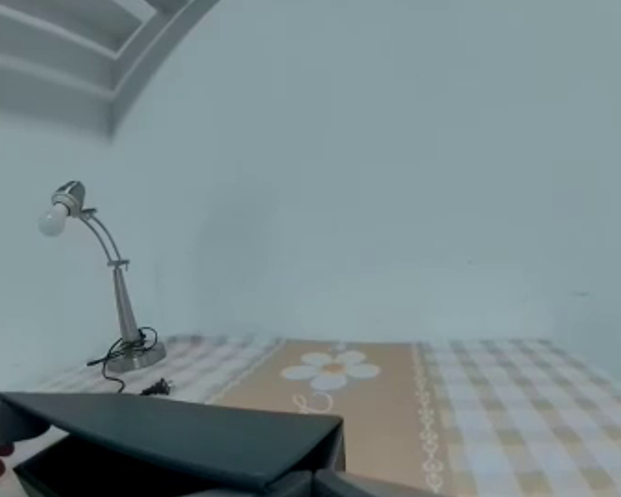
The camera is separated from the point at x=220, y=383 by 43.5 centimetres.
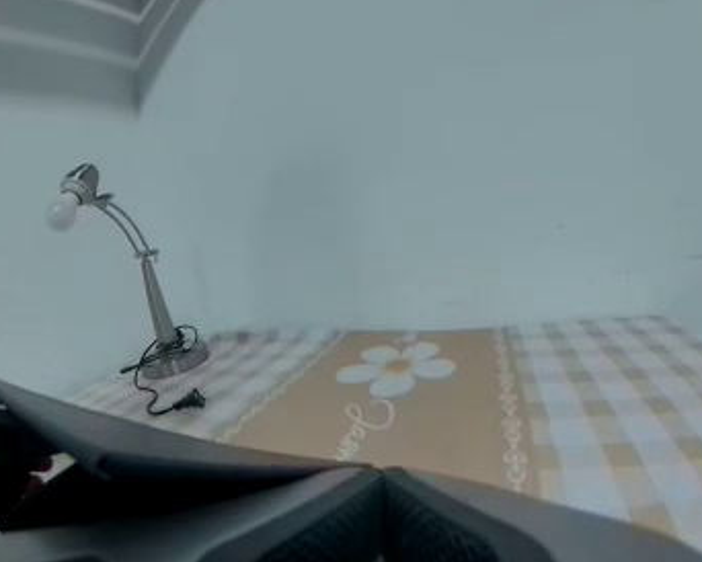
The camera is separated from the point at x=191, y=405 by 41.3 centimetres.
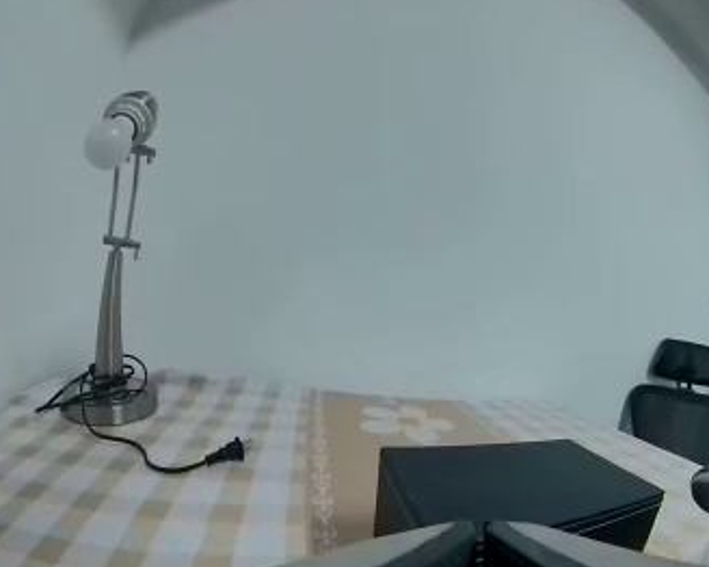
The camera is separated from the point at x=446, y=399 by 71.7 centimetres.
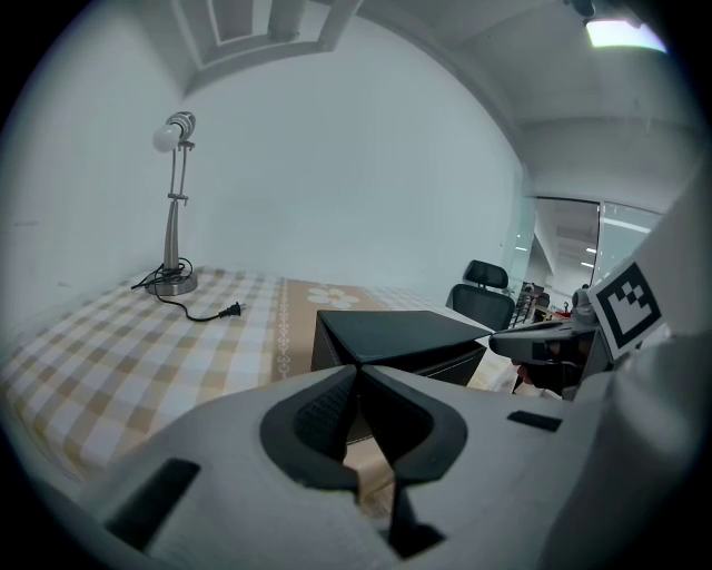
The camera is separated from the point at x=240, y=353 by 21.7 centimetres.
